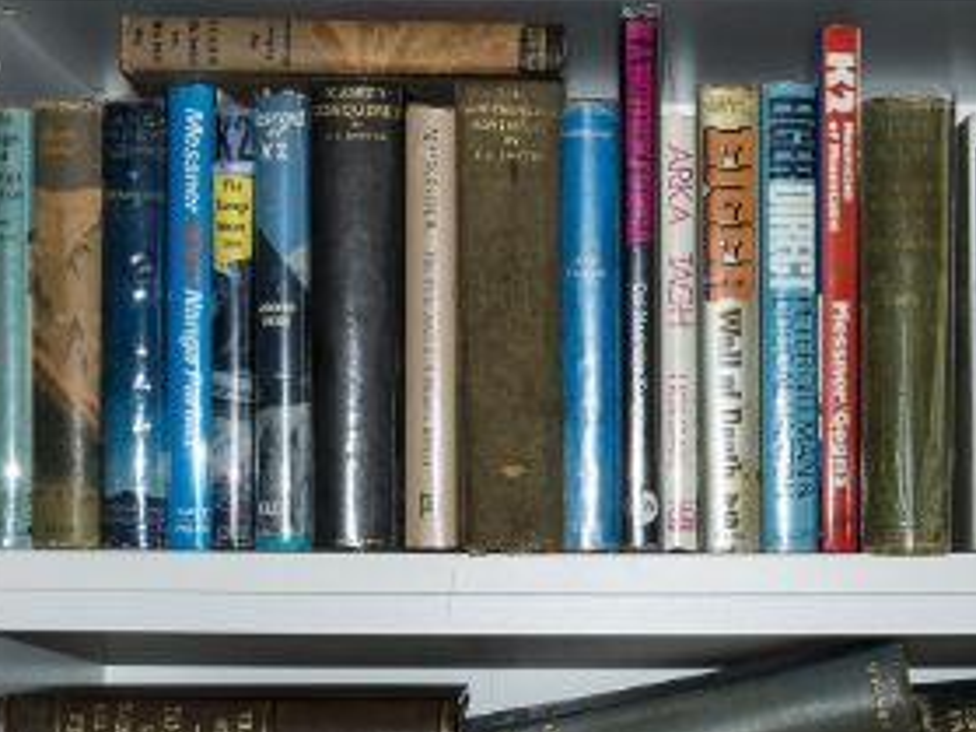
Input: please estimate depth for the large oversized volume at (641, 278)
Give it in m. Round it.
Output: approx. 1.42 m
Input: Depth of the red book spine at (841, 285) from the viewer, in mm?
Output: approx. 1418 mm
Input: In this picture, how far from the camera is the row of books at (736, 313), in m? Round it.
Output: approx. 1.42 m
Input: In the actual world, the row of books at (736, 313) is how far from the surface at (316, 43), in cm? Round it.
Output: approx. 24 cm
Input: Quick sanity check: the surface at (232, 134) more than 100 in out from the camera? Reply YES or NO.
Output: NO
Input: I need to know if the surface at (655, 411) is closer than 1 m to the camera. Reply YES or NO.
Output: NO
